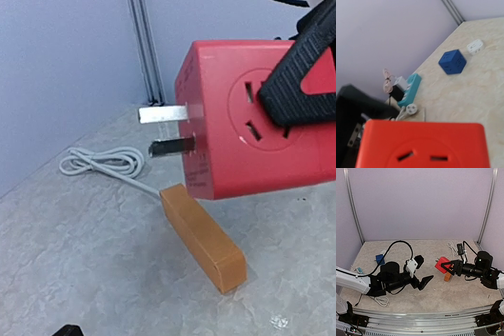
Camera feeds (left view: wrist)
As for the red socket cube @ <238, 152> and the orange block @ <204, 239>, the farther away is the orange block.
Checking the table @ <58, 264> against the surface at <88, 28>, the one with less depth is the table @ <58, 264>.
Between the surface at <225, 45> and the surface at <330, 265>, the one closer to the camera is the surface at <225, 45>.
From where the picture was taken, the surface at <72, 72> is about 69.0 cm away.
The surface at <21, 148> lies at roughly 63.1 cm from the camera.
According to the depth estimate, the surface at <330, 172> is 11.8 cm from the camera.
